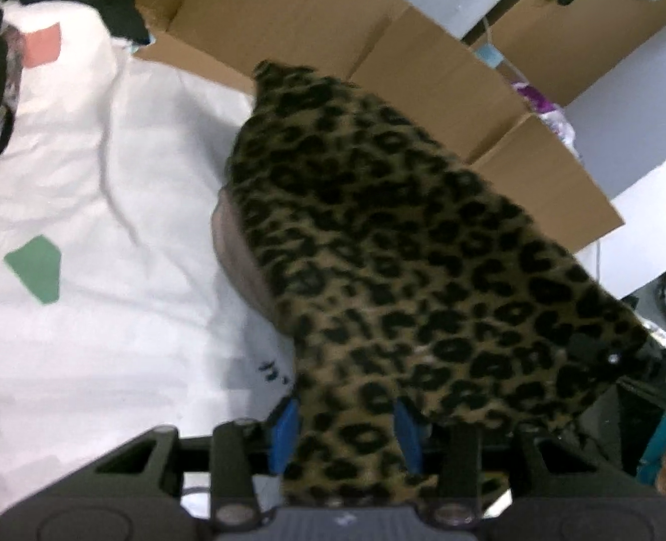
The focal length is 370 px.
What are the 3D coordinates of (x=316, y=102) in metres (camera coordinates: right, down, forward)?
(-0.013, -0.124, 0.253)

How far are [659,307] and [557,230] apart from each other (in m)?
0.540

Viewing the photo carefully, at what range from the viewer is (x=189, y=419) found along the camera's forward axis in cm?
20.3

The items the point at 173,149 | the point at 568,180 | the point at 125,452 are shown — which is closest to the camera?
the point at 125,452

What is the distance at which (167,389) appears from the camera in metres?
0.207

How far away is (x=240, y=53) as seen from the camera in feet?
1.444

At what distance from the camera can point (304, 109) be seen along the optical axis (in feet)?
0.837

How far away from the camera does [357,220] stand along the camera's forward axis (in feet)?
0.881

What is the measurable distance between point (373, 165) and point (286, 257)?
0.088m

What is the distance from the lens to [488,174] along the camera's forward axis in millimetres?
424

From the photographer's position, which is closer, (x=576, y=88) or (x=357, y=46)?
(x=357, y=46)

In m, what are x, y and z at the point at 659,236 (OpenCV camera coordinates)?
(0.507, -0.073, 0.412)

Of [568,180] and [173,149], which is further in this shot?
[568,180]

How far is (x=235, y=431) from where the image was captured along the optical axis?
3.53 inches

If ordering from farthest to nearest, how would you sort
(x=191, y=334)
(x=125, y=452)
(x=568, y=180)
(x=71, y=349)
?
(x=568, y=180), (x=191, y=334), (x=71, y=349), (x=125, y=452)

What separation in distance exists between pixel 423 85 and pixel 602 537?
45.7 cm

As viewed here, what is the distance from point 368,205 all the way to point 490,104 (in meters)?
0.246

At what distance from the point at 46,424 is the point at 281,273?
0.175 metres

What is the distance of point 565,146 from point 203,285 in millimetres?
413

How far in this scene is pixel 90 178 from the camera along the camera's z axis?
245 mm

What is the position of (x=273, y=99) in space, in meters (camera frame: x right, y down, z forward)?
(-0.046, -0.131, 0.261)

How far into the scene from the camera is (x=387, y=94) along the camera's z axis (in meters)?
0.424

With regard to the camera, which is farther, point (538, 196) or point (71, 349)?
point (538, 196)
